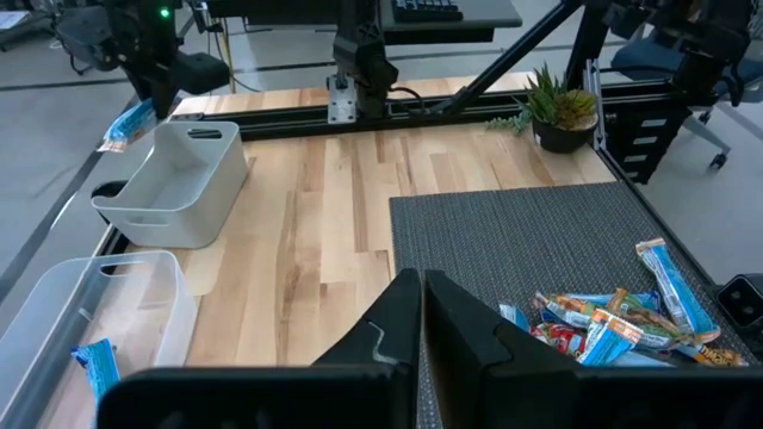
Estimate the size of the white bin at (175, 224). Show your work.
True size ≈ 22.0 cm
Edge pixels: (132, 242), (237, 126)
Size in pixels = √((237 - 132)² + (242 - 126)²) = 156 px
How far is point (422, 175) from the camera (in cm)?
61.1
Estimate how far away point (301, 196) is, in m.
0.589
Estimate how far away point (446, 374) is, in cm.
7.8
